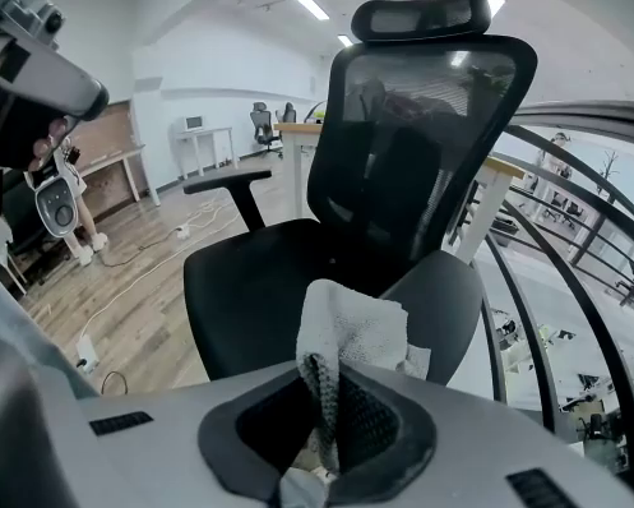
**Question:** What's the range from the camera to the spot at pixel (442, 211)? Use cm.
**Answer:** 32.5 centimeters, roughly.

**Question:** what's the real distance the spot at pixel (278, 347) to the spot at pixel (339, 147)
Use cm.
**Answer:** About 50.7 centimeters, straight-line.

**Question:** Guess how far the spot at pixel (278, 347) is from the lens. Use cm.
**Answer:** Approximately 30.8 centimeters.

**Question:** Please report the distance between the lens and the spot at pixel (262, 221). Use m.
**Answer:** 0.628 meters from the camera.

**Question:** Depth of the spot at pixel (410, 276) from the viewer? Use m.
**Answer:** The camera is 0.186 meters from the spot at pixel (410, 276).

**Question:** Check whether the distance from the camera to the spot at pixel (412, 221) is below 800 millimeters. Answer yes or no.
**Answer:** Yes

